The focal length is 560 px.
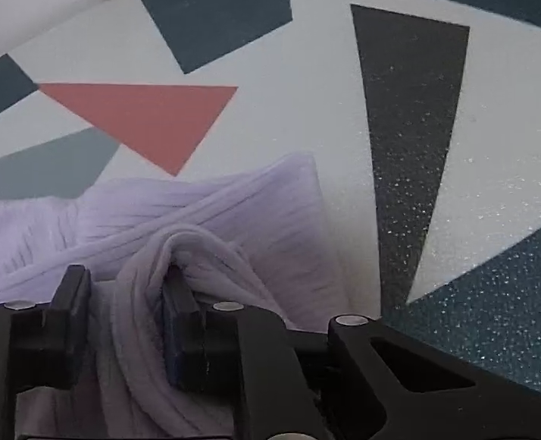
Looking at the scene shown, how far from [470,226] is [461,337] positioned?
4.0 centimetres

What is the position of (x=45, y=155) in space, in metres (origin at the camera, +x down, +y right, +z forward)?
(-0.031, -0.111, 0.264)

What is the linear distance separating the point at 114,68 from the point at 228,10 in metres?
0.070

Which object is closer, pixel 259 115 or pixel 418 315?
pixel 418 315

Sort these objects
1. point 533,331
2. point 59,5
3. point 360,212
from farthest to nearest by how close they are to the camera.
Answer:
point 59,5 > point 360,212 > point 533,331

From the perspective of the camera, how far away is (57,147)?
265 millimetres

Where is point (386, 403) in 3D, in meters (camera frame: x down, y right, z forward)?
(0.024, 0.016, 0.071)

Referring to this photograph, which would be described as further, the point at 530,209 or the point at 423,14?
the point at 423,14

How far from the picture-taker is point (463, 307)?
6.84 inches

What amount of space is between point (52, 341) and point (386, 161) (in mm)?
154

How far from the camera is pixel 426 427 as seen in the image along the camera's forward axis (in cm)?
6.6

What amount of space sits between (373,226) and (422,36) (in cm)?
10.2

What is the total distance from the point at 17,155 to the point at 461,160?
0.213 metres

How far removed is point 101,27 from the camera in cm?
31.5

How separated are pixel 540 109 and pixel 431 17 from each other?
75 millimetres

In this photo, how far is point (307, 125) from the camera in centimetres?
23.5

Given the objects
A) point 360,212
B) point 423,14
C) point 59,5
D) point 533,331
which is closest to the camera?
point 533,331

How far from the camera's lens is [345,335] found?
0.295ft

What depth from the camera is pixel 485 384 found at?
75mm

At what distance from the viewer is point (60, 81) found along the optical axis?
0.295 meters

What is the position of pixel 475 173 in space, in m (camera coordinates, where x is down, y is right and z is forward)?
(-0.015, 0.077, 0.200)

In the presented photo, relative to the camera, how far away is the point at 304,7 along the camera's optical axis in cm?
28.0

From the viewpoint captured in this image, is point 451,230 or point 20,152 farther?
point 20,152
